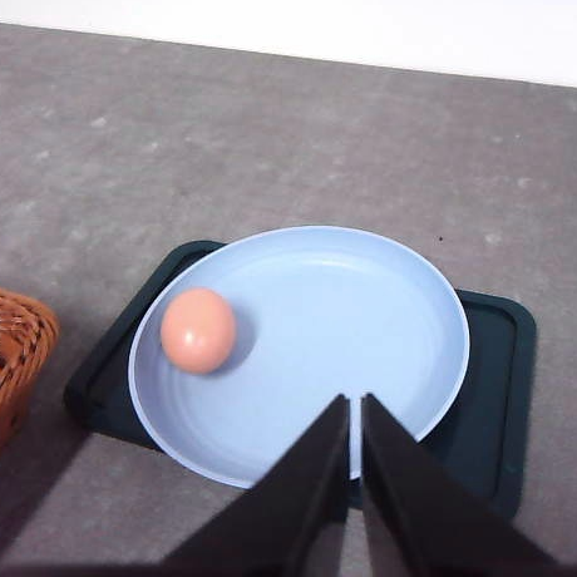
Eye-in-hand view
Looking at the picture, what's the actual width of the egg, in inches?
Approx. 1.6in.
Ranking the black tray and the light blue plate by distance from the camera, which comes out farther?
The light blue plate.
